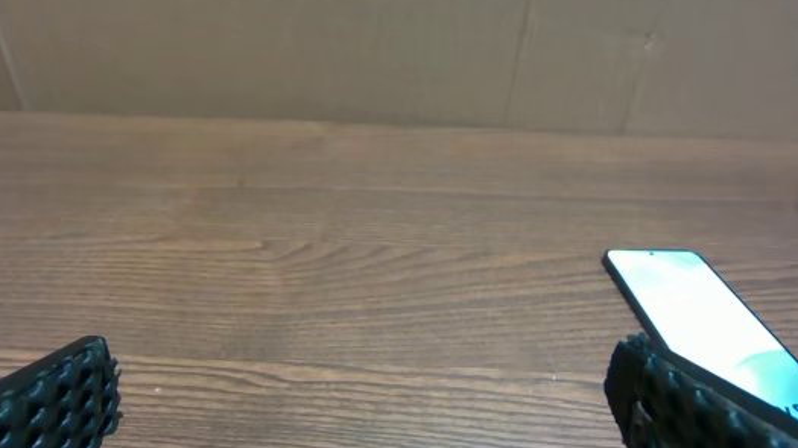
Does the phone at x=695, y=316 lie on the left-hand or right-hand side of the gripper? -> Right.
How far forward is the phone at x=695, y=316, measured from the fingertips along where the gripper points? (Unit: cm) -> Approx. 18.3 cm.
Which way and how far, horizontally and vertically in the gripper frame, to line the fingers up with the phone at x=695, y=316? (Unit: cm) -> Right: 22.5 cm, down: 14.4 cm.
